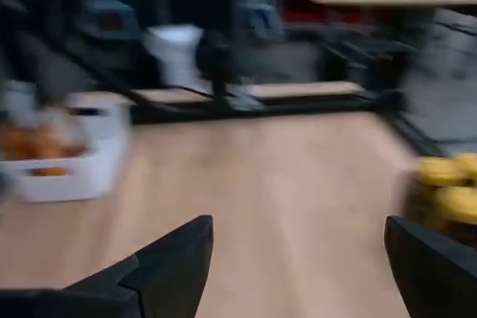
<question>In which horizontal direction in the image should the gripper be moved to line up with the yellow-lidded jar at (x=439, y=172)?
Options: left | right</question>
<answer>right</answer>
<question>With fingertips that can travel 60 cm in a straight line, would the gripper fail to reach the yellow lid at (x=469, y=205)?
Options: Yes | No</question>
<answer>No</answer>
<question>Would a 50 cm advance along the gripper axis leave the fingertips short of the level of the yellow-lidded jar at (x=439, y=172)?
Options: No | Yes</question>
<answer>No</answer>
